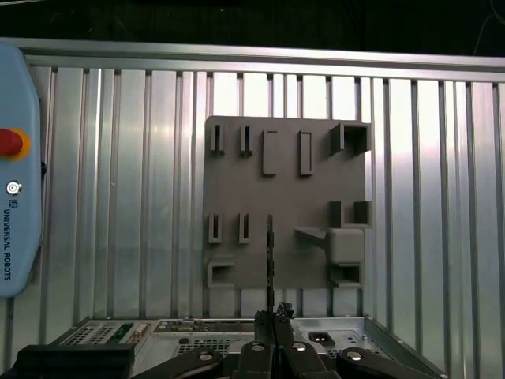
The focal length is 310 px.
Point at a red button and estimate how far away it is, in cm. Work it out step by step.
Position in the image: (11, 142)
Opposite edges: (11, 130), (11, 155)
Span in pixels = 155 - 130 = 25 px
True span: about 2.8 cm
Depth = focal length * true span / span in pixels = 310 * 2.8 / 25 = 34.7 cm
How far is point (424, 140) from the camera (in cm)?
42.2
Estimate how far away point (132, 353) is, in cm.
26.2
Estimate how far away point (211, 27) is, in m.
1.209
